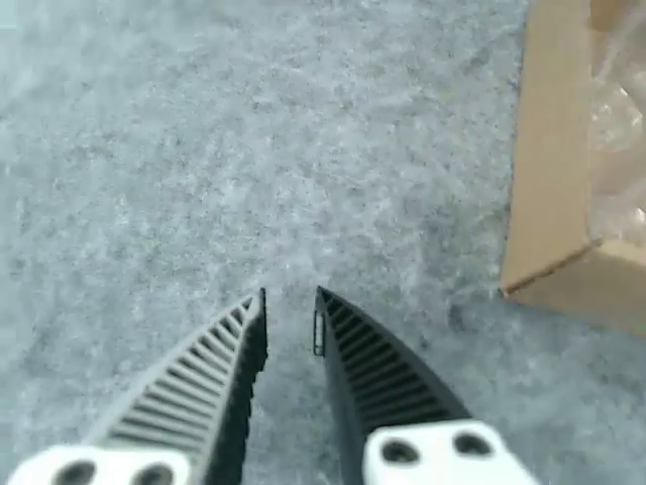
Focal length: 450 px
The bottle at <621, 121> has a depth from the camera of 180mm.
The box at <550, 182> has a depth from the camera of 149mm.
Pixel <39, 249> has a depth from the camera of 160mm.
